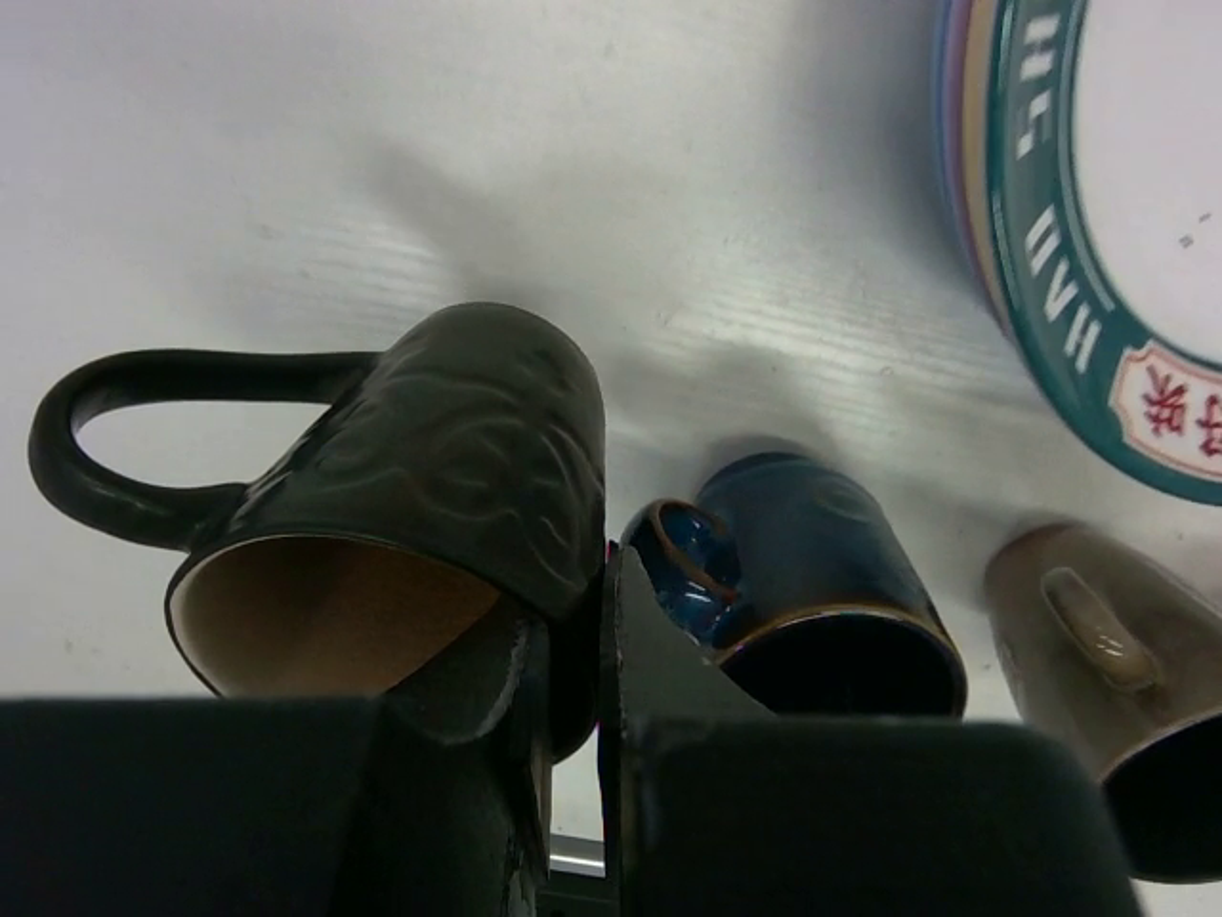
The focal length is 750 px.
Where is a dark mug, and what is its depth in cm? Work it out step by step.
Location: (440, 495)
Edge pixels: (36, 481), (601, 524)
Size in the image = √((601 − 36)² + (524 − 481)²) = 567 px
Actual size ≈ 9.0 cm
Depth = focal length × actual size / size in the image = 750 × 9.0 / 567 = 11.9 cm
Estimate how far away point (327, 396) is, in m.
0.153
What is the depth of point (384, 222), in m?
0.195
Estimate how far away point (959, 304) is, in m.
0.205
